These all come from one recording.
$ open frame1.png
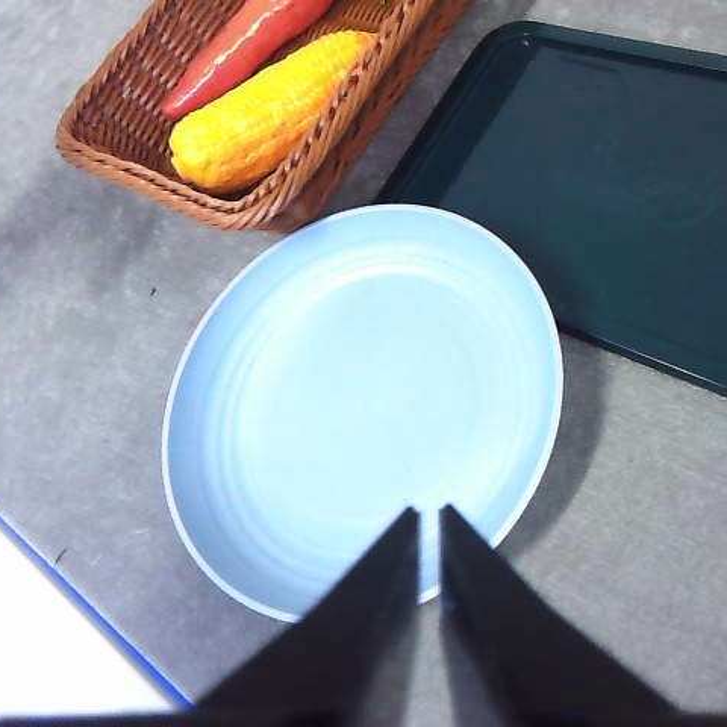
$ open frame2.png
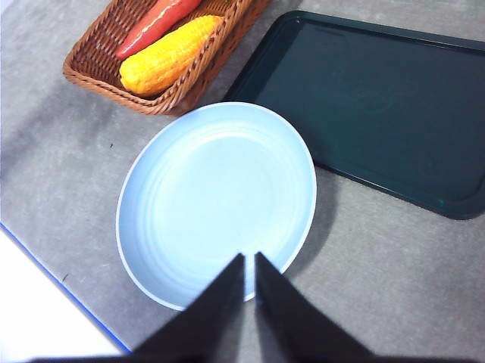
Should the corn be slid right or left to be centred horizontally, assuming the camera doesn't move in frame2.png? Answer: right
